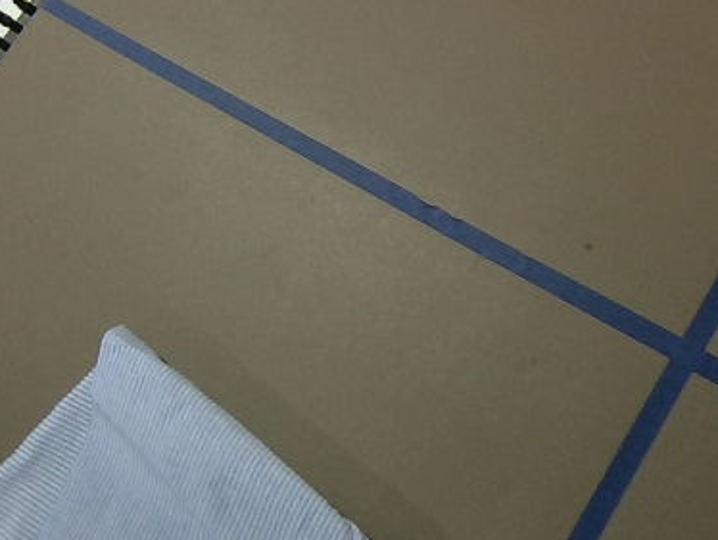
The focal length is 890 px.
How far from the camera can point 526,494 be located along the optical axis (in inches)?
13.98

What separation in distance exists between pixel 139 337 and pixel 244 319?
0.055 meters

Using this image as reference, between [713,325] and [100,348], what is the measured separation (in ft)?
0.891

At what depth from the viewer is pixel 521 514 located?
1.160 feet

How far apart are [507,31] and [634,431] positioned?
19.7 cm

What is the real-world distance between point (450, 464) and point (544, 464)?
0.127 ft

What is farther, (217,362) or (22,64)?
(22,64)

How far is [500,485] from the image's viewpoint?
14.15 inches

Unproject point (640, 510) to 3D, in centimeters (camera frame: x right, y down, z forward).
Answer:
(10.9, 9.3, 34.0)

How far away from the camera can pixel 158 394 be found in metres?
0.400

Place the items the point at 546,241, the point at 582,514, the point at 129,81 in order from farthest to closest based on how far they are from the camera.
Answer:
1. the point at 129,81
2. the point at 546,241
3. the point at 582,514

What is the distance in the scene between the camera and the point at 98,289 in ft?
1.469

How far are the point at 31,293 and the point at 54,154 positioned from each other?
7.7cm

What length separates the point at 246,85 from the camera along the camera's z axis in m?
0.459

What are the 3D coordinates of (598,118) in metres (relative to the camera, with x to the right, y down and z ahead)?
(0.108, -0.069, 0.395)

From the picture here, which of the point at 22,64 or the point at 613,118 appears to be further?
the point at 22,64

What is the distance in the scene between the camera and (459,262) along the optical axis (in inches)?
15.52

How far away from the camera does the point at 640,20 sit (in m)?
0.404

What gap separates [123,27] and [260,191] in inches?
5.45

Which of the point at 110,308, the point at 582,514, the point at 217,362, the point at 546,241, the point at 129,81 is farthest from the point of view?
the point at 129,81

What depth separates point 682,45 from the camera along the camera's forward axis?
394 mm

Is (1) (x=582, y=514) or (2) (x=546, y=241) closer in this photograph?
(1) (x=582, y=514)

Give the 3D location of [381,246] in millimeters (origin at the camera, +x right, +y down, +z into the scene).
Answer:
(10, -11, 408)
